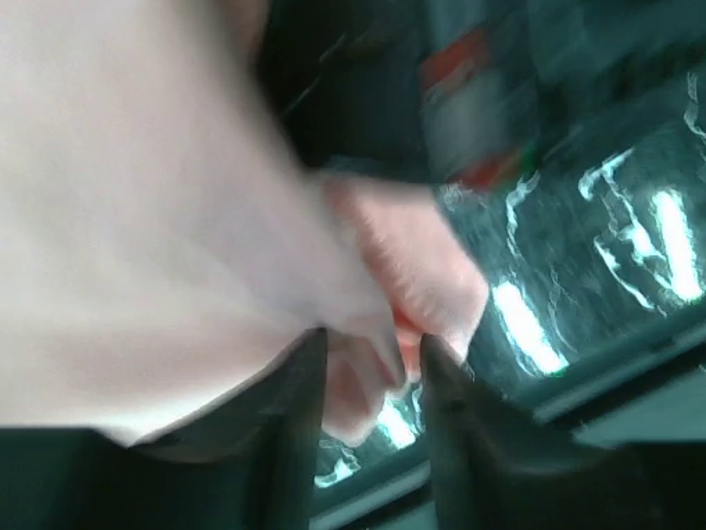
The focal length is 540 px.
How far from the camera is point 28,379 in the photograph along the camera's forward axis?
184mm

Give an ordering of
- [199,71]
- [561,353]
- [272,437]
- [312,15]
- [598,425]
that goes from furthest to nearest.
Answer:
[598,425] > [561,353] > [199,71] > [312,15] > [272,437]

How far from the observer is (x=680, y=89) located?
0.165 meters

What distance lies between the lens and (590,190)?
0.587 ft

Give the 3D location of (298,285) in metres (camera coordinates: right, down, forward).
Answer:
(-0.016, 0.006, 0.167)

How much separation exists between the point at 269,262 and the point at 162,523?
125 mm

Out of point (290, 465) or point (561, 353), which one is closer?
point (290, 465)

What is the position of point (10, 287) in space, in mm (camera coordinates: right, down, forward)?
(-103, 7, 166)

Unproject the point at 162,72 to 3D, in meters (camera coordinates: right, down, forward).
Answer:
(-0.048, -0.049, 0.141)

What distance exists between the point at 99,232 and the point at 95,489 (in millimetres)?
141

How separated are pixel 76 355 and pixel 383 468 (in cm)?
13.2

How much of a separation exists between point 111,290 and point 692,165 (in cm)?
19.6

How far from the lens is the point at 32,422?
19.2cm

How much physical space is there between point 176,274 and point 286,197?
0.145 feet

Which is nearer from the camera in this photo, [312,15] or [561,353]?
[312,15]

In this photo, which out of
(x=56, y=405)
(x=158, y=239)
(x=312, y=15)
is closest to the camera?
(x=312, y=15)

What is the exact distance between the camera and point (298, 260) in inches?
6.42

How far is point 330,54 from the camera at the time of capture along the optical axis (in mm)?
116

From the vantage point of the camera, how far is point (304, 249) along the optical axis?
0.161 metres

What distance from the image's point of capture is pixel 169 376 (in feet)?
0.624

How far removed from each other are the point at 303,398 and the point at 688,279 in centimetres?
17.7

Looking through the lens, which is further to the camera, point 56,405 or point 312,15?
point 56,405

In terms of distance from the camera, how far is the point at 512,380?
8.59 inches
